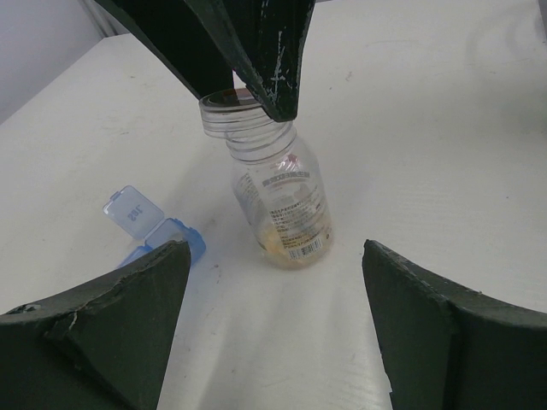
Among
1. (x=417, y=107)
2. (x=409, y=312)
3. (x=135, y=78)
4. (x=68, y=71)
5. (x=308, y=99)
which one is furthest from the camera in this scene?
(x=68, y=71)

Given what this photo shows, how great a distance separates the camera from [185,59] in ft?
0.501

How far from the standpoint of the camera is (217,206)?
0.900 ft

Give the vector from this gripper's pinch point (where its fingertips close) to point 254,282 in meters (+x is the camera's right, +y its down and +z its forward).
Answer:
(-0.013, 0.030, 0.071)

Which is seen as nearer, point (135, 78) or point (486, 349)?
point (486, 349)

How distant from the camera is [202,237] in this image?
25.7 cm

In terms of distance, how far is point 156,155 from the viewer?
1.138ft

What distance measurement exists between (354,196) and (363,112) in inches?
3.90

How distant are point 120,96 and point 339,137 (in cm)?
33.7

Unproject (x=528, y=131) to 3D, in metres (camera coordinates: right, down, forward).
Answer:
(0.182, -0.055, 0.237)

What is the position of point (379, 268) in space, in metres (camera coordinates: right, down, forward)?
(0.039, 0.022, 0.124)

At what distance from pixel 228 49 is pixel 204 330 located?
162mm

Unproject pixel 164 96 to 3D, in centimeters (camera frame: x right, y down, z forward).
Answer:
(-14.0, -14.4, 42.8)

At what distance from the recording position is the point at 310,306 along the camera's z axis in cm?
19.9

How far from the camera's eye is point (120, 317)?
88mm

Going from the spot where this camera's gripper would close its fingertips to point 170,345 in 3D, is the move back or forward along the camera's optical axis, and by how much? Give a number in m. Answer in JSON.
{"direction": "back", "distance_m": 0.022}

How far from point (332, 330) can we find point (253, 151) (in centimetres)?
10.8

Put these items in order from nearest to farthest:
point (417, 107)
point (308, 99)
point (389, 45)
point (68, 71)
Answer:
point (417, 107), point (308, 99), point (389, 45), point (68, 71)

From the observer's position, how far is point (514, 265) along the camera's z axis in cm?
18.2

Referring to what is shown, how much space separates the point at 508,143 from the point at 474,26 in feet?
0.585

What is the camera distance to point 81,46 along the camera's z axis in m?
0.659

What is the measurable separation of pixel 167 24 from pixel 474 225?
200 mm

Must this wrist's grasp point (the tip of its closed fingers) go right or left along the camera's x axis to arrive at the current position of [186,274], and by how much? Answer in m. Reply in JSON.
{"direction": "left", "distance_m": 0.039}

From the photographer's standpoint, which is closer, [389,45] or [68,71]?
[389,45]

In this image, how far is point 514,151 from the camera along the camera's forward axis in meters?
0.229

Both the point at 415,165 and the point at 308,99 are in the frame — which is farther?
the point at 308,99

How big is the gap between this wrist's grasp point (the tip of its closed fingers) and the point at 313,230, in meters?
0.054
